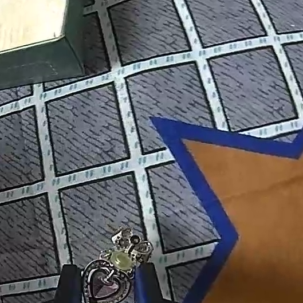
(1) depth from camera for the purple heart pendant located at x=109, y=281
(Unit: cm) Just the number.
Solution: 11.9
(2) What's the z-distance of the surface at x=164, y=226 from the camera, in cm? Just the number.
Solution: 14.4
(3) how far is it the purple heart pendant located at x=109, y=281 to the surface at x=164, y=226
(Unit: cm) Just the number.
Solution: 3.6
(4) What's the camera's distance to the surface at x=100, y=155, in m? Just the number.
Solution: 0.153
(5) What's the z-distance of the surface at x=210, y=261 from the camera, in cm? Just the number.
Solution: 14.0
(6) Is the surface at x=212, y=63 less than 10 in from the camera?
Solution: yes
